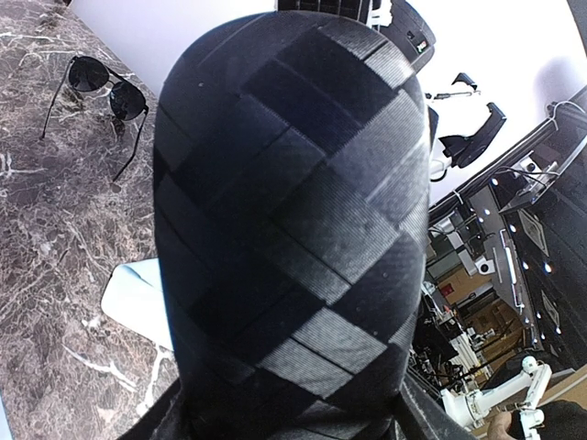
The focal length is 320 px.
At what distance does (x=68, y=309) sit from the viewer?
0.702ft

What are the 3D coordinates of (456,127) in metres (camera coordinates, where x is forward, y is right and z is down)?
(0.324, 0.201, -0.110)

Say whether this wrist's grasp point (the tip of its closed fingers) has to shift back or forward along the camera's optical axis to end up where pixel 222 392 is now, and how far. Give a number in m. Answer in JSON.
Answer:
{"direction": "back", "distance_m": 0.026}

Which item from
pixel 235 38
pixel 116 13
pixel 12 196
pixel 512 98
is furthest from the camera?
pixel 512 98

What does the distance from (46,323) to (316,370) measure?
0.238 m

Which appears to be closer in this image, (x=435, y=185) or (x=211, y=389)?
(x=211, y=389)

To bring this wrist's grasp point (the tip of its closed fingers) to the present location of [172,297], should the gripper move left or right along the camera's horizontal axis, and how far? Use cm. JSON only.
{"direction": "left", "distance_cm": 2.7}

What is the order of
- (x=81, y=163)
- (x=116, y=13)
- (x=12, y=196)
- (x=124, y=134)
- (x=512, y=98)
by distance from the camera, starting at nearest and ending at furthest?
(x=12, y=196) → (x=81, y=163) → (x=124, y=134) → (x=116, y=13) → (x=512, y=98)

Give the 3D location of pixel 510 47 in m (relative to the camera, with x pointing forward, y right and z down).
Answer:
(0.508, 0.506, -0.392)

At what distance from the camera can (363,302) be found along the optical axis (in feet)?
0.203

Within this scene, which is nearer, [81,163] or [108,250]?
[108,250]

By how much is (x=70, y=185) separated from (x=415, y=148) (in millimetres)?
344

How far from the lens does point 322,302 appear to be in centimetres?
6.1

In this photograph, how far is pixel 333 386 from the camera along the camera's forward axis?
65 mm

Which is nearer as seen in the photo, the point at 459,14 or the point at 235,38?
the point at 235,38

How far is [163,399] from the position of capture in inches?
2.85

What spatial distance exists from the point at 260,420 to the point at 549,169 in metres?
0.848

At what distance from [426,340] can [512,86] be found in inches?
130.89

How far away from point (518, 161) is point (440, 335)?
3152 millimetres

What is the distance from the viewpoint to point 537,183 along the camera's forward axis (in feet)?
1.896

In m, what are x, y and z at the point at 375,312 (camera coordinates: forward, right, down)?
(0.063, 0.019, 0.019)

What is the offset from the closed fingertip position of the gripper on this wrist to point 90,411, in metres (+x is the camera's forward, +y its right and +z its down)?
(0.084, -0.151, 0.090)

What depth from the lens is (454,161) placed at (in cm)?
41.0

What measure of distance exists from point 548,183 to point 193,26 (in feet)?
2.658

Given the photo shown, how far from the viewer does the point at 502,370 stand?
2.045 metres

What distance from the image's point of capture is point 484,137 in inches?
14.17

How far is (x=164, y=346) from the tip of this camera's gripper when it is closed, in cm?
22.9
